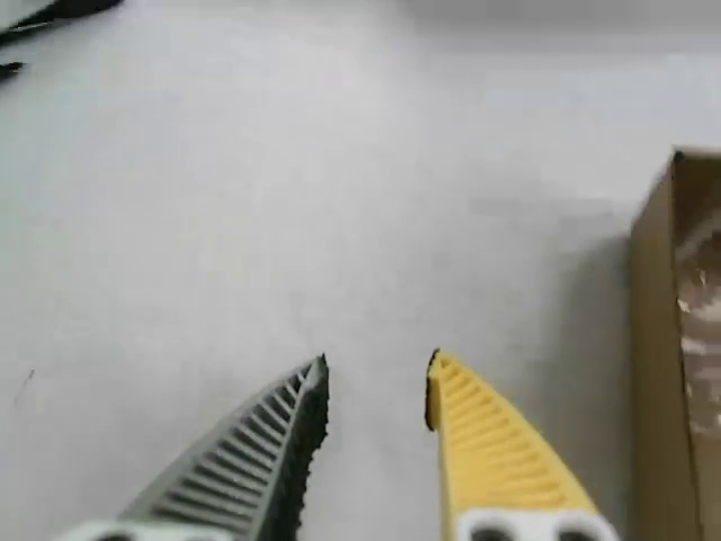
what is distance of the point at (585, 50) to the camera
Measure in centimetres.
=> Maybe 34.5 cm.
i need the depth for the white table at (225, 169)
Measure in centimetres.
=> Its depth is about 30.0 cm.
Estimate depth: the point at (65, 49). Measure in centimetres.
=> Maybe 40.1 cm.
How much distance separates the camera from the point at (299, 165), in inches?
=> Roughly 11.7 in.
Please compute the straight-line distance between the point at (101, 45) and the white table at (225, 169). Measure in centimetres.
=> It comes to 19.6 cm.
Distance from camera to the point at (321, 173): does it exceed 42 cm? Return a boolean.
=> False
